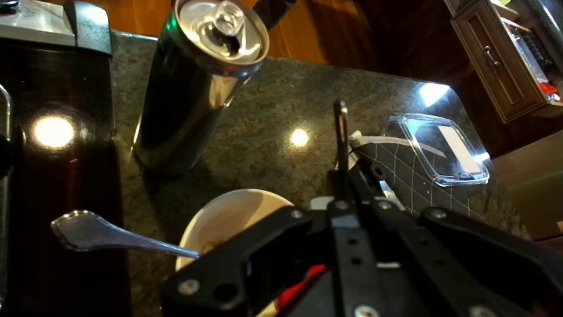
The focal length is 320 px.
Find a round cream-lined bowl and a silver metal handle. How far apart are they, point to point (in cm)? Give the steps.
Round cream-lined bowl: pixel (237, 211), depth ≈ 25.2 cm
Silver metal handle: pixel (99, 235), depth ≈ 11.6 cm
Difference in the image plane ≈ 3.3 cm
Depth difference = 25.2 - 11.6 = 13.6 cm
Total distance = √(difference in the image plane² + depth difference²) = √(3.3² + 13.6²) = 14.0 cm
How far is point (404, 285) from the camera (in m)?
0.088
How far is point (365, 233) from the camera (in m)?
0.101
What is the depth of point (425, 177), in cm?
45.8
